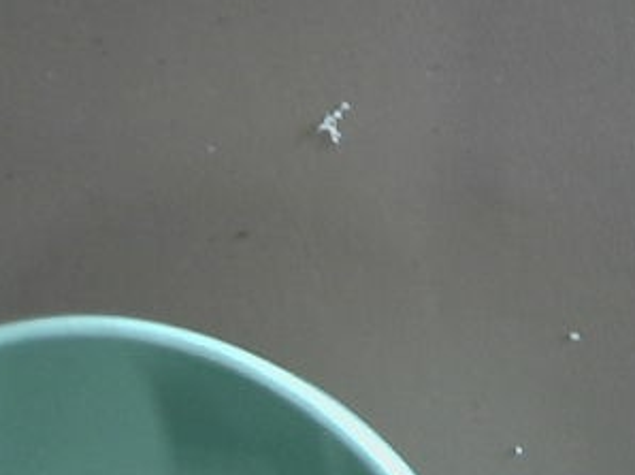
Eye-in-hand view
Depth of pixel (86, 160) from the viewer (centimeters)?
22.6 cm
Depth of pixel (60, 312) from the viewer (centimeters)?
22.6 cm
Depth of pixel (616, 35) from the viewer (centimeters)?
19.3 cm
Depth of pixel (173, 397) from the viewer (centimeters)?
18.4 cm
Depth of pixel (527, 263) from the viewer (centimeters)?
19.7 cm
